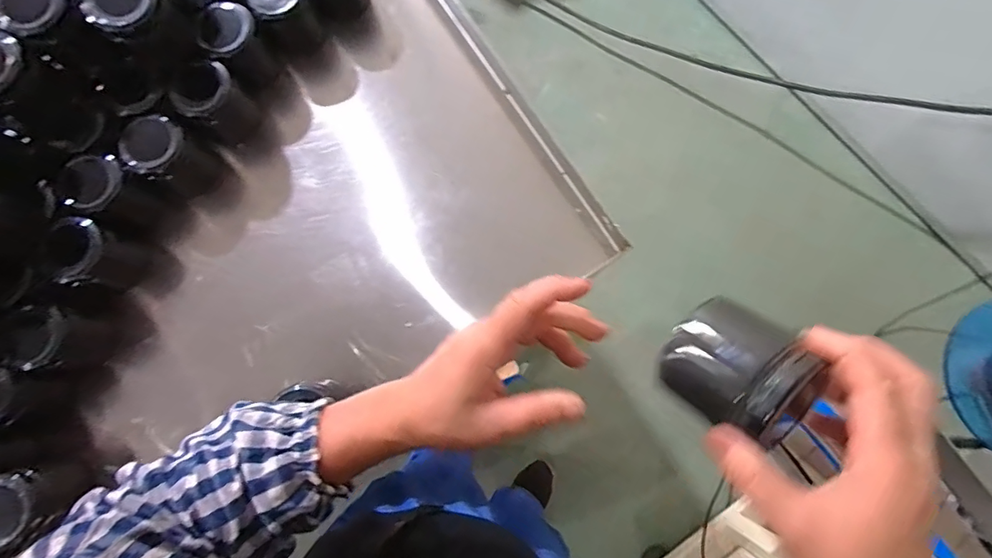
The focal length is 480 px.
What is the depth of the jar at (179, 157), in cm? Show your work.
Edge pixels: (122, 131), (223, 182)
Actual size ≈ 12.4 cm
Size in pixels = √((223 − 122)² + (182 − 131)²) = 113 px
Depth = focal length × actual size / size in pixels = 480 × 12.4 / 113 = 52.7 cm
